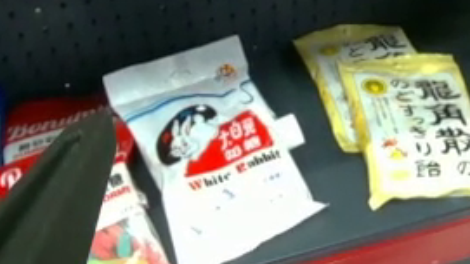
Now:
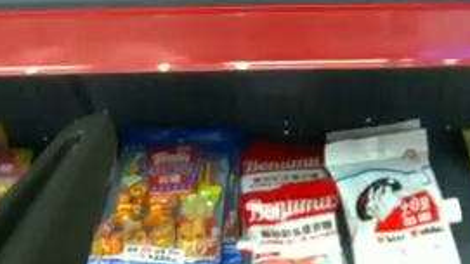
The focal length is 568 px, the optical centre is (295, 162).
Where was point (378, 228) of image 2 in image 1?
[191, 170]
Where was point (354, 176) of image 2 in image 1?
[152, 111]
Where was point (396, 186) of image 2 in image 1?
[209, 113]
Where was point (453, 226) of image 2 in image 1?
[294, 151]
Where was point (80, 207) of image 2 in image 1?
on the gripper
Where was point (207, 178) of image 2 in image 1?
out of view
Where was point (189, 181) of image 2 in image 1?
out of view
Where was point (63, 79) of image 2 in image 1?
out of view
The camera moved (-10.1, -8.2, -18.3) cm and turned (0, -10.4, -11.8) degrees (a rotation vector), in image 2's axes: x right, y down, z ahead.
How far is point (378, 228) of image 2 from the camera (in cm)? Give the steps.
Match in image 1: (191, 170)
Lens distortion: small
Without the rotation = (191, 170) rotated by (0, 10.4, 11.8) degrees = (295, 159)
Disparity in x = 295 - 378 = -83 px
Pixels from centre = 295 - 295 = 0 px
Depth = (focal length * move right - pixels from centre * move ahead) / disparity = (568 * (-10.1) - 0 * (-18.3)) / (-83) = (-5736.8 - 0) / (-83) = -5736.8 / (-83) = 69.1 cm
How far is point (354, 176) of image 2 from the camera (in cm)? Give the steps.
Match in image 1: (152, 111)
Lens distortion: small
Without the rotation = (152, 111) rotated by (0, 10.4, 11.8) degrees = (270, 95)
Disparity in x = 270 - 354 = -84 px
Pixels from centre = 270 - 295 = -25 px
Depth = (focal length * move right - pixels from centre * move ahead) / disparity = (568 * (-10.1) - (-25) * (-18.3)) / (-84) = (-5736.8 - 457.5) / (-84) = -6194.3 / (-84) = 73.7 cm
